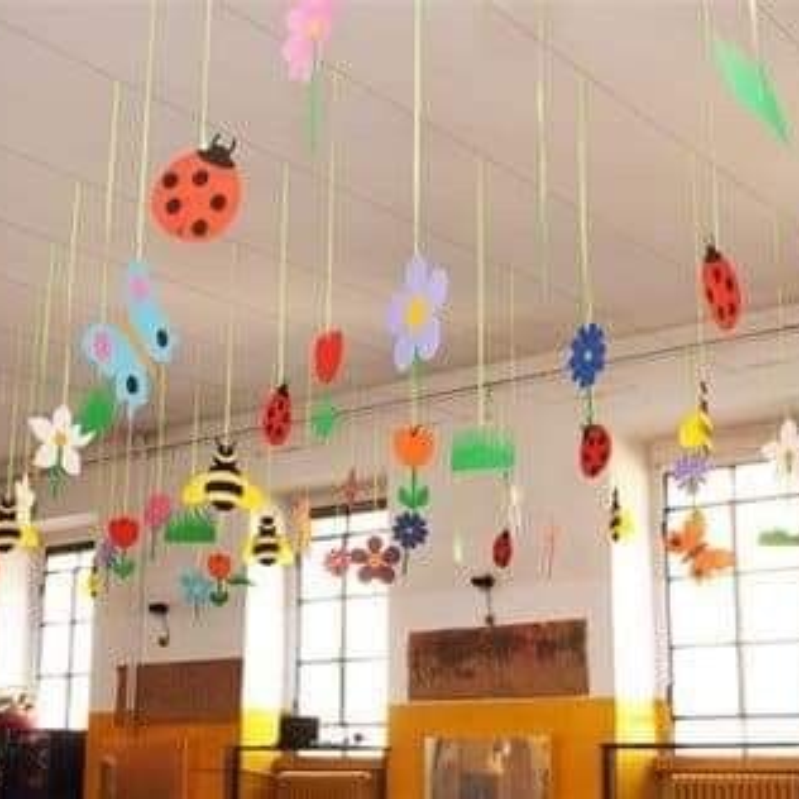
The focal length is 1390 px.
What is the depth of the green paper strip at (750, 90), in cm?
293.8
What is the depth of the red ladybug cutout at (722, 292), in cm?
423.0
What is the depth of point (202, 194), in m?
3.271
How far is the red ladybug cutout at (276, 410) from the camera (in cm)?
508.2
